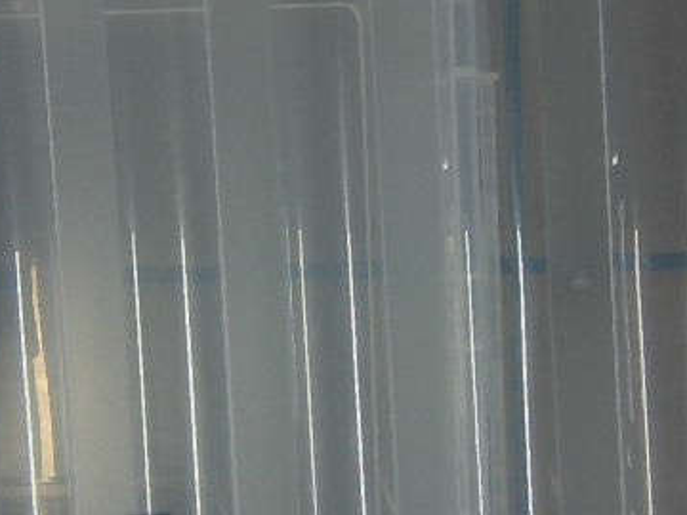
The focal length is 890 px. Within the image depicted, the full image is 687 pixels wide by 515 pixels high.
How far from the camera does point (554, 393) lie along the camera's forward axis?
1.690 feet

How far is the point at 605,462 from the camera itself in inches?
20.37

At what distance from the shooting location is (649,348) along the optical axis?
0.511 meters

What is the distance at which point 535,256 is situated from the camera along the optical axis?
50.9 cm

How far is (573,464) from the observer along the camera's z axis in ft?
1.699

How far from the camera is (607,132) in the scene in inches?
19.74

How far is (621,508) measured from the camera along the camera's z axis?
1.703 feet

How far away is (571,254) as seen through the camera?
20.00 inches

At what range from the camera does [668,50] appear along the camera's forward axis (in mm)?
496
